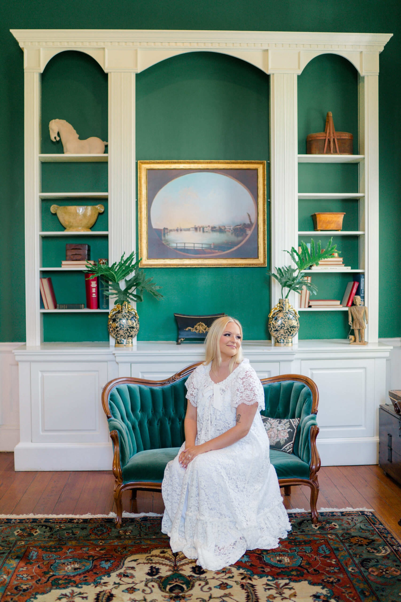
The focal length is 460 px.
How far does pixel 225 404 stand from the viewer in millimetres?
2662

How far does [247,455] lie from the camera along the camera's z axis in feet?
8.39

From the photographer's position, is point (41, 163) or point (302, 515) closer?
point (302, 515)

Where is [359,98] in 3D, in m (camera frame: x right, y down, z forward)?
(1.46, -1.85, 4.23)

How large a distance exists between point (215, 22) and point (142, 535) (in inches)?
163

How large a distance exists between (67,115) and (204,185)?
1.39m

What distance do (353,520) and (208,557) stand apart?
1.04m

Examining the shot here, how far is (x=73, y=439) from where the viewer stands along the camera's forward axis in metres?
3.78

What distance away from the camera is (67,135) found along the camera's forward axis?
404 cm

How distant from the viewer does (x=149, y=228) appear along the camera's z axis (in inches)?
164

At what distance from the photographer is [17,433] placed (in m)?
4.22

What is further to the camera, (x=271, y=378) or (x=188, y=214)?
(x=188, y=214)

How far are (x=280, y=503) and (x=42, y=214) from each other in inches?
123

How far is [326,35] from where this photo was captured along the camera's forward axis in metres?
3.95

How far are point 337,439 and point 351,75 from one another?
10.7ft

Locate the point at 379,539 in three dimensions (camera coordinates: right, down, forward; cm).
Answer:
(102, 135, 262)

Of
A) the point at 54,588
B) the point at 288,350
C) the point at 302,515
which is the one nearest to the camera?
the point at 54,588

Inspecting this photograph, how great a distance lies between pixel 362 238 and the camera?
421 centimetres

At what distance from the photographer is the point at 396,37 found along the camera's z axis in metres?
4.24

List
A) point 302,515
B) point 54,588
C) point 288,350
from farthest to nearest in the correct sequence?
point 288,350 > point 302,515 > point 54,588

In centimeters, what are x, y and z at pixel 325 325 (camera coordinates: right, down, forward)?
(117, 23, 431)

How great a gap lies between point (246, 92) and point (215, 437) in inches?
123

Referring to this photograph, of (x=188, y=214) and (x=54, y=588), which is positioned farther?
(x=188, y=214)
